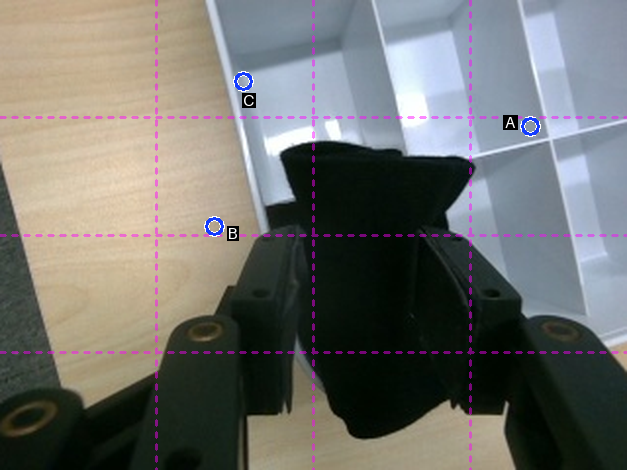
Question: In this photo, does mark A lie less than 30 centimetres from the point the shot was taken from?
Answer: yes

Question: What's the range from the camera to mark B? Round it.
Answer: Somewhere near 21 centimetres.

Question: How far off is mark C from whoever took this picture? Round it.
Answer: Looks like 21 centimetres.

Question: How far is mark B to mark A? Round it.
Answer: Estimated: 15 centimetres.

